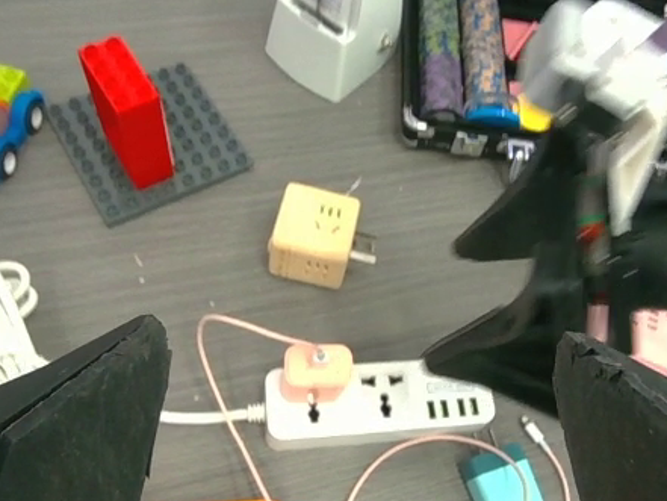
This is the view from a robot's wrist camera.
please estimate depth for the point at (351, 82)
roughly 24.0 inches
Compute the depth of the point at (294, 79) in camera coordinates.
roughly 24.5 inches
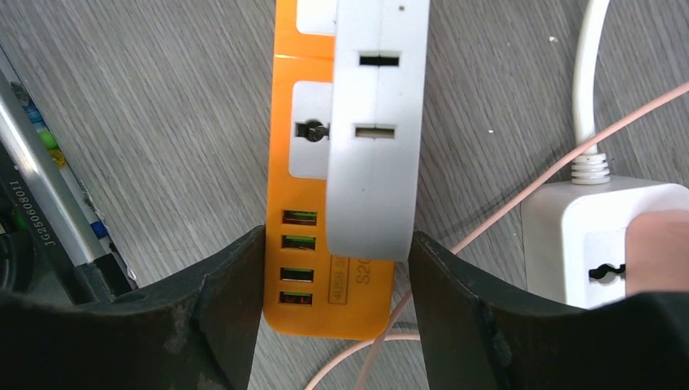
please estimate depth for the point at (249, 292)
roughly 4.7 inches
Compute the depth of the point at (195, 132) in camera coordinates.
roughly 6.2 inches
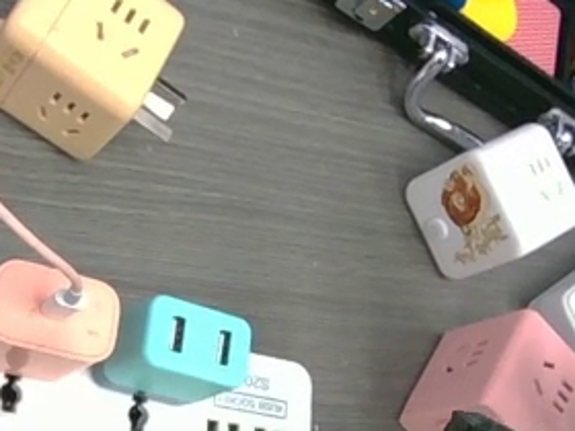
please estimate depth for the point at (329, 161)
roughly 18.0 inches
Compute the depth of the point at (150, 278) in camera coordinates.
roughly 14.9 inches
